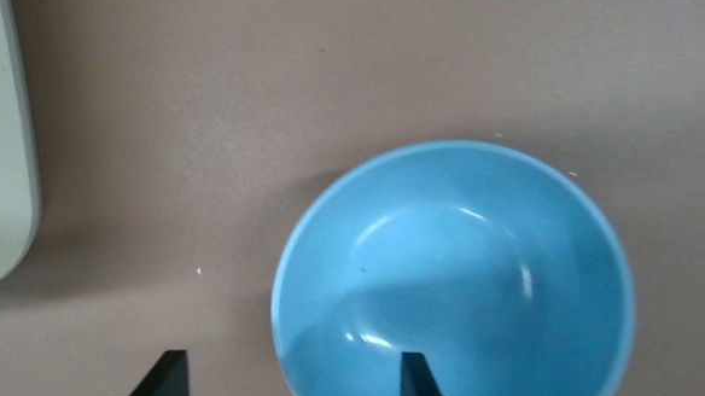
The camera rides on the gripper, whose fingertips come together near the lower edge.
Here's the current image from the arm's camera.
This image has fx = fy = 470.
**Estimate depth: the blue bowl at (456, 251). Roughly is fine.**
Roughly 209 millimeters

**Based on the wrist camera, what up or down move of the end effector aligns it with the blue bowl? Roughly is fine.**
40 millimeters up

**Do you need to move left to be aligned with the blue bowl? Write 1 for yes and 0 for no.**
0

